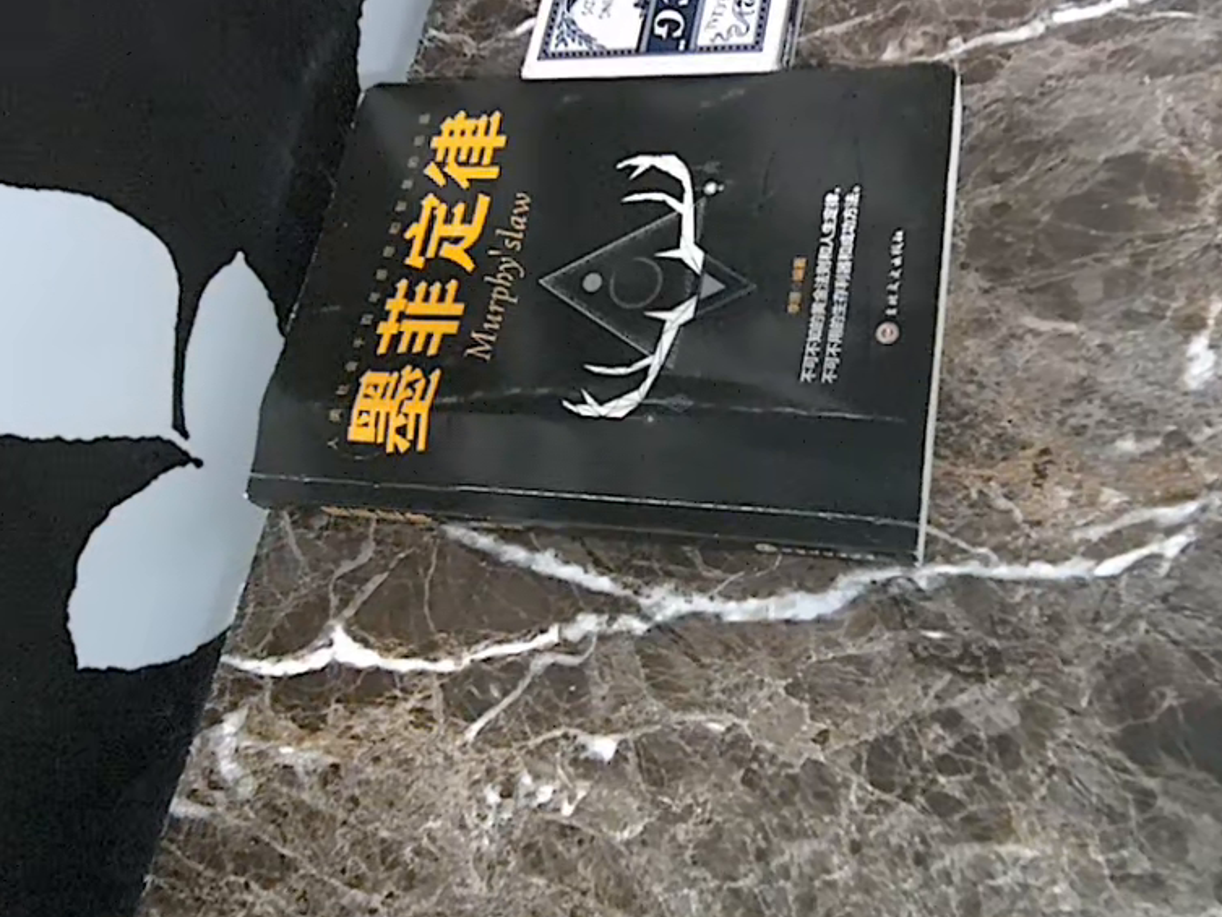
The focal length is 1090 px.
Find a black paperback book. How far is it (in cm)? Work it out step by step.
Pixel: (630, 279)
Edge pixels: (586, 528), (624, 80)
Span in pixels = √((624 − 586)² + (528 − 80)²) = 450 px
Real span ≈ 14.4 cm
Depth = focal length × real span ÷ span in pixels = 1090 × 14.4 ÷ 450 = 34.9 cm
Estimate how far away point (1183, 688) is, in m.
0.270
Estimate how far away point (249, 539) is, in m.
0.387
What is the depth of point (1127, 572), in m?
0.284
